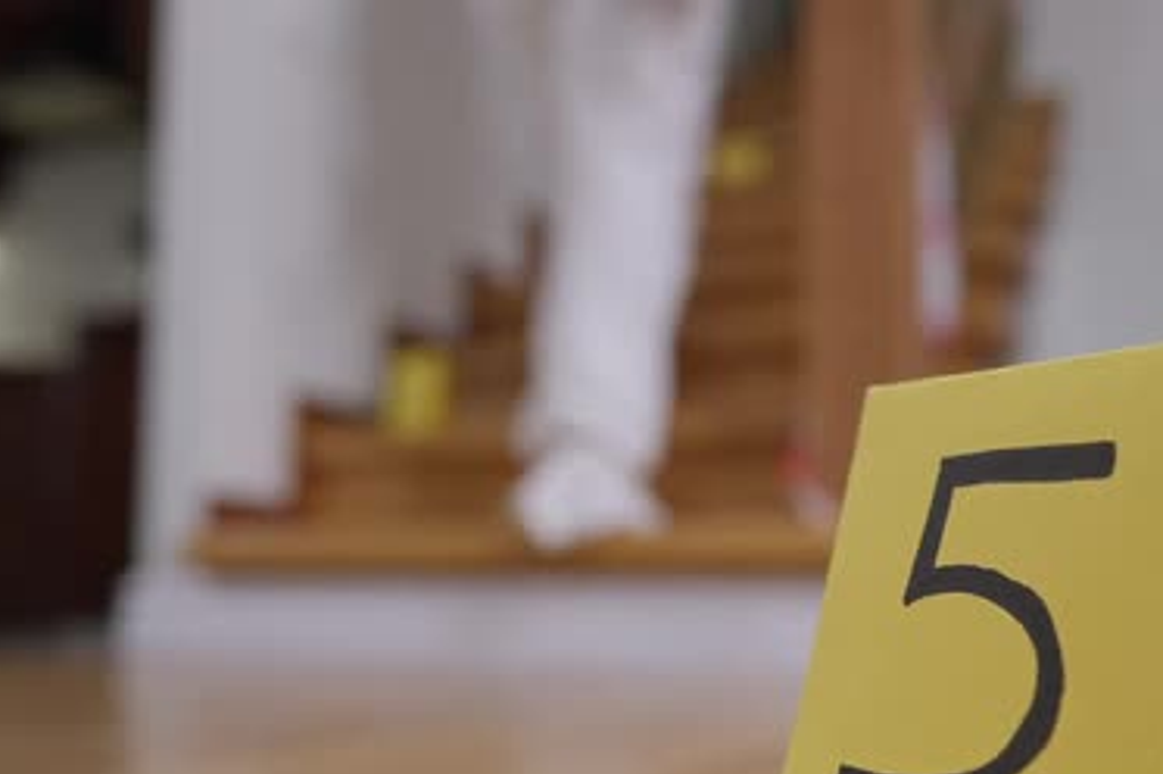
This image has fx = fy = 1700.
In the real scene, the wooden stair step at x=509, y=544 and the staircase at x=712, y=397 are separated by 1.6 feet, point to point.
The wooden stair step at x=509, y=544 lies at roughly 7.5 feet from the camera.
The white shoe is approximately 0.4 feet in width.
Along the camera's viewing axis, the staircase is 8.5 feet out.
